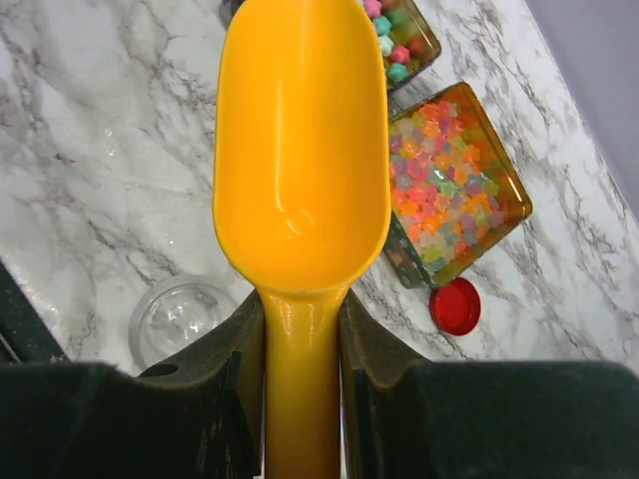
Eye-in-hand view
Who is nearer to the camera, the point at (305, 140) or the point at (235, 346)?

the point at (235, 346)

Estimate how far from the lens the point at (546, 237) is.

0.522 m

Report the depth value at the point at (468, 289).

0.447 m

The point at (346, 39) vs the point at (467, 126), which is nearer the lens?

the point at (346, 39)

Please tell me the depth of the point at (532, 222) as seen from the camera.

0.515 m

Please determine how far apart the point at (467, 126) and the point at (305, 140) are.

0.368 m

